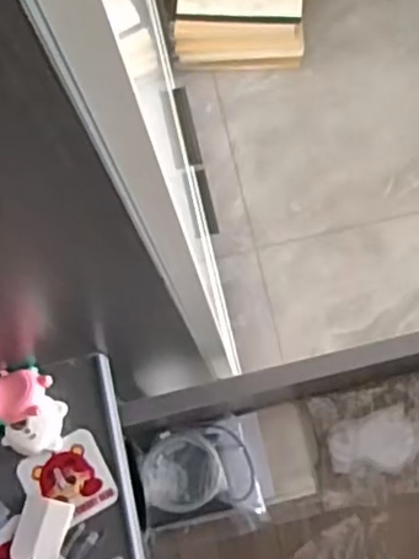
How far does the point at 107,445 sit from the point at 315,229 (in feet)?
2.757

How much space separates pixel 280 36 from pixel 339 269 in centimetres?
44.3

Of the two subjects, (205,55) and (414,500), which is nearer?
(414,500)

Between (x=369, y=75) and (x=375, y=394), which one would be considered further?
(x=369, y=75)

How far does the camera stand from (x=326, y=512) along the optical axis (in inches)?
22.57

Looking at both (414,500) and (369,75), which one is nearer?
(414,500)

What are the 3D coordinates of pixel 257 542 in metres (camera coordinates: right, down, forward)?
(0.041, 0.220, 0.584)

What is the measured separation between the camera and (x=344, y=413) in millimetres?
602

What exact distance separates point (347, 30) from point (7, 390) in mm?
1090

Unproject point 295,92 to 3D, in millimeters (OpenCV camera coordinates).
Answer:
(163, -347, 1328)

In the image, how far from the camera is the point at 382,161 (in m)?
1.288

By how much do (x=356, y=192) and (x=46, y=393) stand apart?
90.2 centimetres

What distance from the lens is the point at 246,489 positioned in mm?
568

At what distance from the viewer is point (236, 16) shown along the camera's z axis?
4.261 ft

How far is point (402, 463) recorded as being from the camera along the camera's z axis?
565 mm

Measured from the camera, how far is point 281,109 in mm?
1328

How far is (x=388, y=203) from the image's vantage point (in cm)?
126.1

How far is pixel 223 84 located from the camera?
52.75 inches

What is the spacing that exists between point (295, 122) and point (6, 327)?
37.37 inches

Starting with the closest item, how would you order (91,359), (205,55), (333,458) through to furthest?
1. (91,359)
2. (333,458)
3. (205,55)

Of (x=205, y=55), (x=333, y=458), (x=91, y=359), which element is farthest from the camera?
(x=205, y=55)

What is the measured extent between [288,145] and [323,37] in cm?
21.9

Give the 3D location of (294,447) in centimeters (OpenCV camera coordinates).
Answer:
(7.3, 14.3, 59.4)
